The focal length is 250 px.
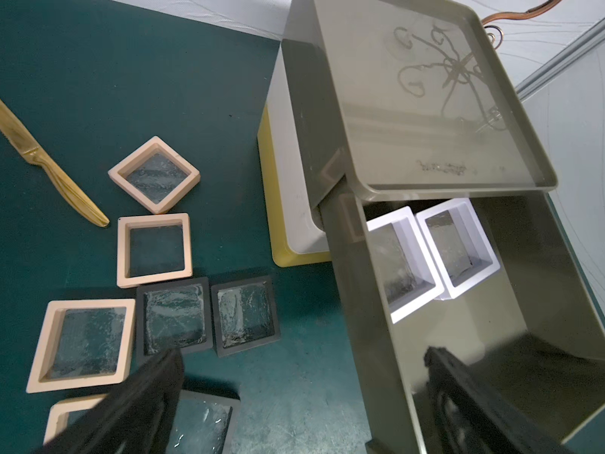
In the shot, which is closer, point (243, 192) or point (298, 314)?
point (298, 314)

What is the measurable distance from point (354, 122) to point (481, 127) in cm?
12.4

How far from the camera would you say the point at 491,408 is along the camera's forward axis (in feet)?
0.216

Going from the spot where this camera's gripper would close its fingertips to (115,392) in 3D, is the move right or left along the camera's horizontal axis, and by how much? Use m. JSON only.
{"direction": "left", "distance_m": 0.054}

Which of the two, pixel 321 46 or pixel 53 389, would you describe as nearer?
pixel 321 46

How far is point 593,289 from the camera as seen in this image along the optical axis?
552 millimetres

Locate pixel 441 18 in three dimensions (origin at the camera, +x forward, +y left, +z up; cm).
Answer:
(23.5, -13.2, 18.5)

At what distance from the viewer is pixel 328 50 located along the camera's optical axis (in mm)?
171

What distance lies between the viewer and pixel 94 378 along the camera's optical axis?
0.752 feet

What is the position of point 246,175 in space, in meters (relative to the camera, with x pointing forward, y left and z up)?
(0.352, 0.077, 0.067)

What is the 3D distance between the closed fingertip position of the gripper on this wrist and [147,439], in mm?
54

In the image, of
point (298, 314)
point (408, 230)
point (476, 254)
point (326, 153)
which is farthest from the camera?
point (298, 314)

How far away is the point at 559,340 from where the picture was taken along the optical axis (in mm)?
217

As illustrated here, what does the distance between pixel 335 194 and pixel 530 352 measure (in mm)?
234

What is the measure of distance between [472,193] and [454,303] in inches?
3.90

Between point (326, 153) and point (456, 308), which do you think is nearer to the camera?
point (326, 153)

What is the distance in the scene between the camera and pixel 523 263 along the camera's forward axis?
233 millimetres

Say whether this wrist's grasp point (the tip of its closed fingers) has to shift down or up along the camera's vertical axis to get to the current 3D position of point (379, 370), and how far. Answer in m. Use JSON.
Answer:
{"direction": "down", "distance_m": 0.028}

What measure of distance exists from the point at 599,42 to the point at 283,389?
90.9 cm

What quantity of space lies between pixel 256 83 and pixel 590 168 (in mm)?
744

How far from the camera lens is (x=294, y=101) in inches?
9.07

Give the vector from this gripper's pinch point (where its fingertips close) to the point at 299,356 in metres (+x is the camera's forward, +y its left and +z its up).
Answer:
(0.206, 0.005, -0.094)

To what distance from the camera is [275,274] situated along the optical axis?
323 millimetres

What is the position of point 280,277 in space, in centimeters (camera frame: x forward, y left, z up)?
(32.4, 2.8, -5.9)

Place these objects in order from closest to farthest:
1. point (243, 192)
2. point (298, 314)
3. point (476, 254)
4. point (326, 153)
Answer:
1. point (326, 153)
2. point (476, 254)
3. point (298, 314)
4. point (243, 192)

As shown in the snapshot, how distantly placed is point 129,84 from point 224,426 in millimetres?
408

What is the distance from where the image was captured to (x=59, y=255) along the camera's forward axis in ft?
0.853
